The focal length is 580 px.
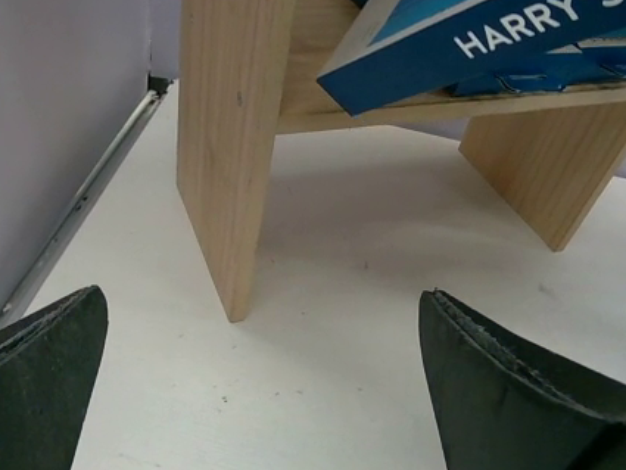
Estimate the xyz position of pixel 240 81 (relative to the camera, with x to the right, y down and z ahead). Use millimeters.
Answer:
(-49, -103, 386)

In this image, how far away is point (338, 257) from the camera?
595mm

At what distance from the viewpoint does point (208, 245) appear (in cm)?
53.7

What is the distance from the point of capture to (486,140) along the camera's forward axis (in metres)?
0.732

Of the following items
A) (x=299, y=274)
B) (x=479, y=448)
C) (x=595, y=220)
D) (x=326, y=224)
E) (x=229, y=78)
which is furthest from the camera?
(x=595, y=220)

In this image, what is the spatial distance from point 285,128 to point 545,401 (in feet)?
1.054

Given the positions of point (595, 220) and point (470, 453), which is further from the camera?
point (595, 220)

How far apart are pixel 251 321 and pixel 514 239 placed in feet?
1.081

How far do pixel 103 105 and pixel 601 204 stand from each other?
62.5 centimetres

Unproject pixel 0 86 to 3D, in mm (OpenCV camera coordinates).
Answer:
(-243, -116, 436)

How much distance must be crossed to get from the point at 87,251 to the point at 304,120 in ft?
0.903

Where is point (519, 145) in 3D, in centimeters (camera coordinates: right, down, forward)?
(24.0, -10.5, 68.5)

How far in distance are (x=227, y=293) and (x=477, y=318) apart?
39.3 cm

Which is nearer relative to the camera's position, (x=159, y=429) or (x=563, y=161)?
(x=159, y=429)

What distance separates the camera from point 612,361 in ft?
1.833

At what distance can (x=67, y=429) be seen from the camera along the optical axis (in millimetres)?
120

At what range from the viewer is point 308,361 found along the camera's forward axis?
0.496 metres

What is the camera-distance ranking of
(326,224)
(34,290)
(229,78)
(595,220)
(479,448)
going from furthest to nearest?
1. (595,220)
2. (326,224)
3. (34,290)
4. (229,78)
5. (479,448)

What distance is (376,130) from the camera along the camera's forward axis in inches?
30.85

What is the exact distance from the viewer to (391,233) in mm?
637

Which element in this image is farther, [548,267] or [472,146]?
[472,146]

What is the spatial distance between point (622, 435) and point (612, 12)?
0.696 feet

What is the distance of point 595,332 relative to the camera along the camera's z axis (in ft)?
1.916
